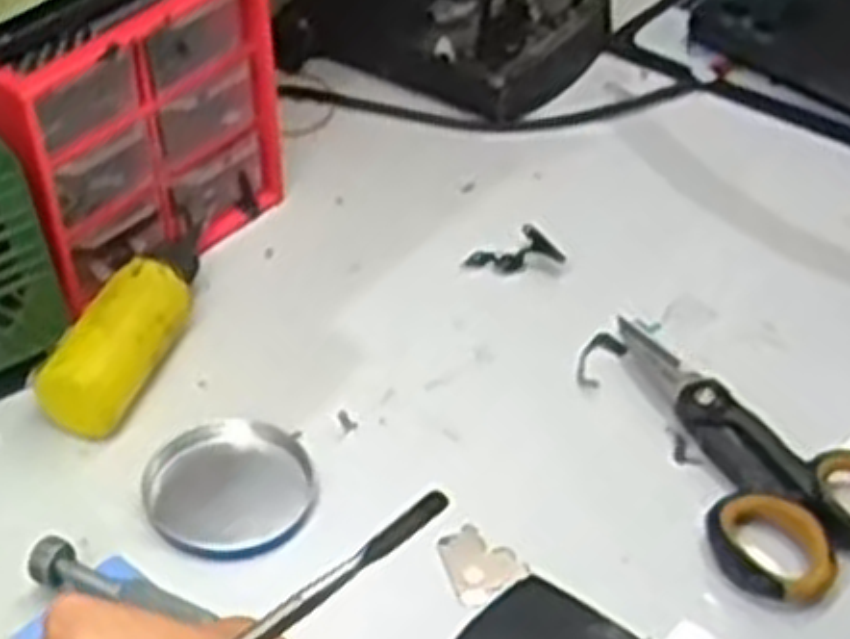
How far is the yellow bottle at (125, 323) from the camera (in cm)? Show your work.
Edges: (197, 233), (50, 421)
True size ≈ 10.0 cm
Apparent size = sqrt((197 - 50)^2 + (421 - 233)^2) = 239 px
Focal length ≈ 1370 px
Distance = focal length * true size / apparent size = 1370 * 10.0 / 239 = 57.3 cm
